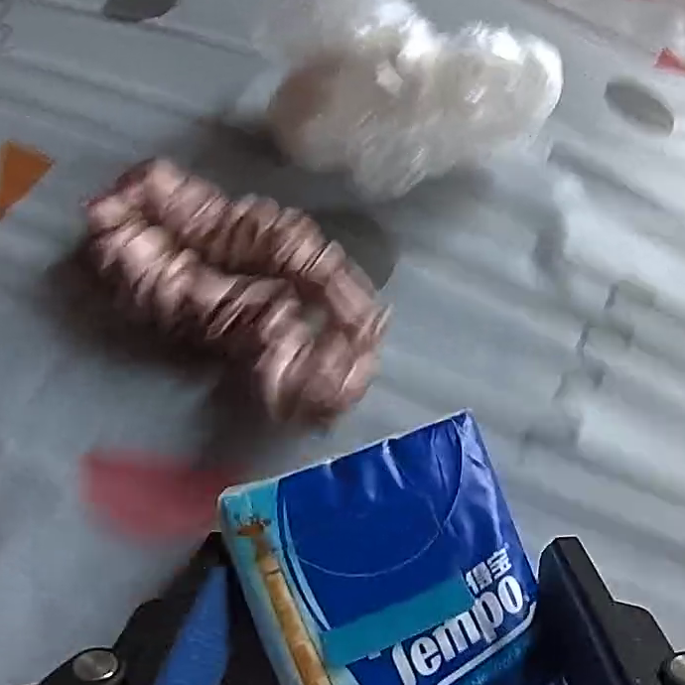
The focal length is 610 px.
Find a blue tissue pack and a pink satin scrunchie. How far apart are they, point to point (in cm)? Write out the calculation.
Blue tissue pack: pixel (382, 563), depth ≈ 9.5 cm
Pink satin scrunchie: pixel (244, 277), depth ≈ 13.8 cm
Gap in the image plane ≈ 6.3 cm
Depth gap = 13.8 - 9.5 = 4.3 cm
Distance = sqrt(gap in the image plane^2 + depth gap^2) = sqrt(6.3^2 + 4.3^2) = 7.6 cm
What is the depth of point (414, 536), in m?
0.097
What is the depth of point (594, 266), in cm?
17.0
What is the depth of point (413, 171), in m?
0.146
